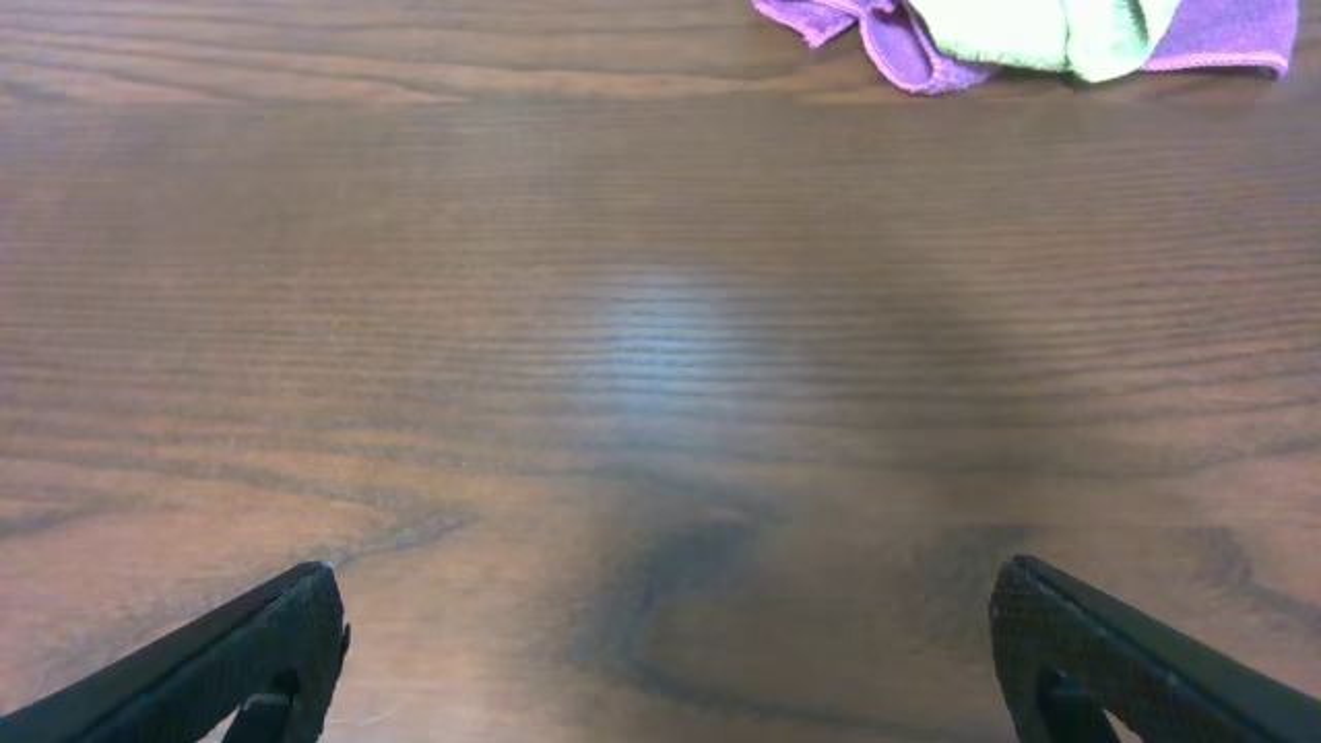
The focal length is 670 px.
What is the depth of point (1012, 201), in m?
0.25
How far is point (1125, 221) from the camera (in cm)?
24.1
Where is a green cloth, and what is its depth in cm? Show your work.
Position in the image: (1084, 38)
Endpoints: (936, 41), (1156, 41)
Span in pixels = 1156 - 936 = 220 px
Actual span ~ 9.0 cm
Depth = focal length * actual span / span in pixels = 670 * 9.0 / 220 = 27.4 cm
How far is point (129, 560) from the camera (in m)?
0.19
